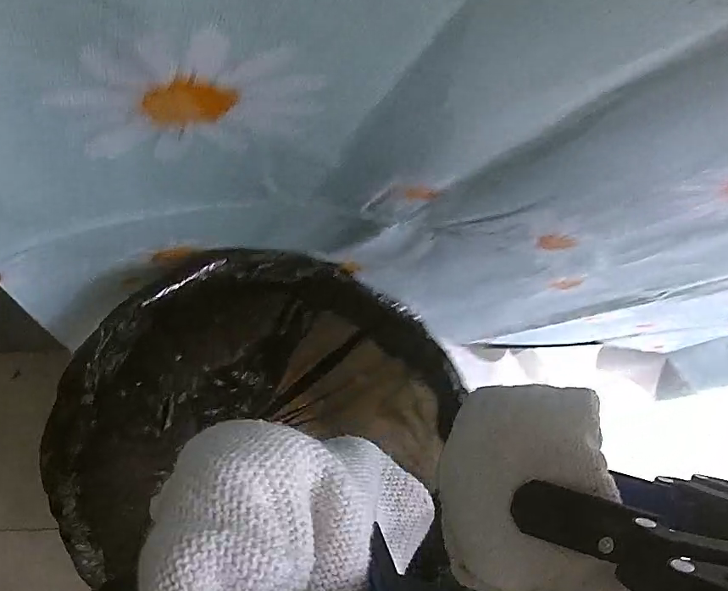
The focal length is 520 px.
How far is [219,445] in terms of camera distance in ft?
0.312

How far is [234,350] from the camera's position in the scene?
0.357 meters

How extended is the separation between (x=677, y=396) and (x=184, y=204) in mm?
863

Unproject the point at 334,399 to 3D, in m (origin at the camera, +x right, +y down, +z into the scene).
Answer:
(-0.021, 0.075, 0.376)

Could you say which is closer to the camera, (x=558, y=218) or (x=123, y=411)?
(x=558, y=218)

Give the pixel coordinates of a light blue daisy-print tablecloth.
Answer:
[188,13]

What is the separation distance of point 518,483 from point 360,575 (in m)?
0.087

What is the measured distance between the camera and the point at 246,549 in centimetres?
7.8

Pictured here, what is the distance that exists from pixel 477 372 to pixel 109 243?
0.881 m

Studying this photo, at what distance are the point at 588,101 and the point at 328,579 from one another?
12.7cm

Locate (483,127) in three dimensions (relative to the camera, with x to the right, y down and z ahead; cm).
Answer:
(3.5, -4.8, 14.2)

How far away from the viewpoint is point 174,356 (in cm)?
31.0

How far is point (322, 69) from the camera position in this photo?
111 mm

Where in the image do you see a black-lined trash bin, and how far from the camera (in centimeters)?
(188, 385), 35.4 centimeters

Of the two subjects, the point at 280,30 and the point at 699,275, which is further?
the point at 699,275

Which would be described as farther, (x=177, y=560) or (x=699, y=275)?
(x=699, y=275)

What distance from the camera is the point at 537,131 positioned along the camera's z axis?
14.1cm

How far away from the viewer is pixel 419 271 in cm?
29.8

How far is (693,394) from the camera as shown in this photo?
72.3 centimetres
